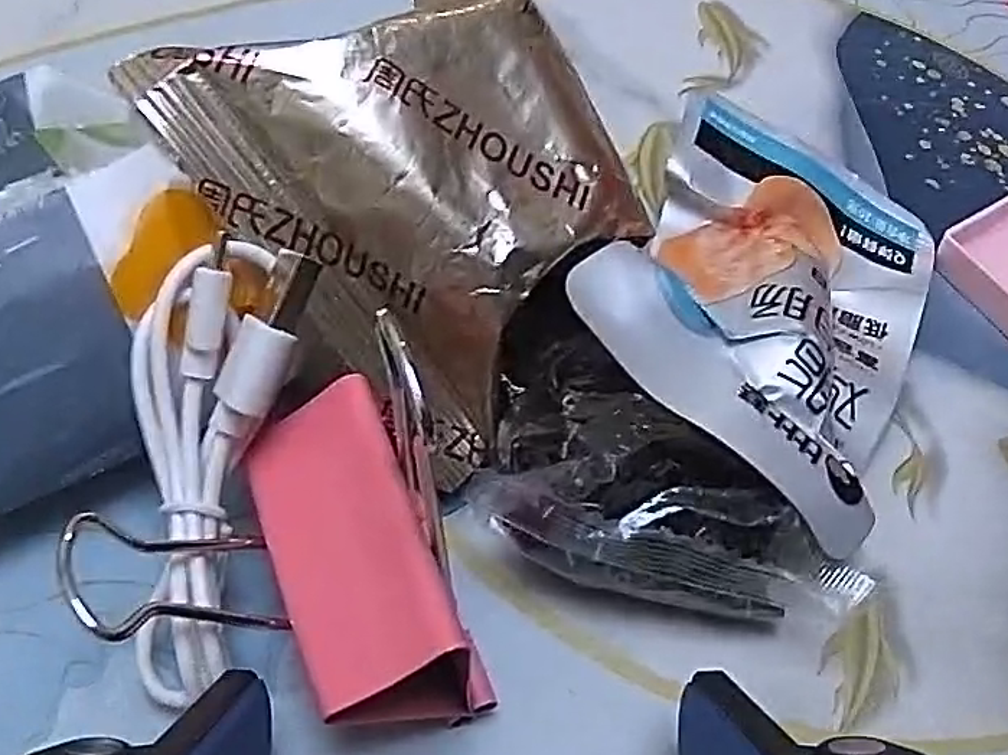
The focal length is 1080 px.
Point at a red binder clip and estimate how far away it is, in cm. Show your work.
Pixel: (345, 499)
Endpoints: (323, 391), (403, 722)
Size in the image = sqrt((403 - 323)^2 + (722 - 391)^2) = 341 px
True size ≈ 5.3 cm
Depth = focal length * true size / size in the image = 1080 * 5.3 / 341 = 16.8 cm
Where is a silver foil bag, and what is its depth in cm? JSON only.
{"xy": [433, 149], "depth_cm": 18.1}
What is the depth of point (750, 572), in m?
0.17
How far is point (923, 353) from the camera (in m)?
0.23
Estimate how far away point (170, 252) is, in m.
0.17
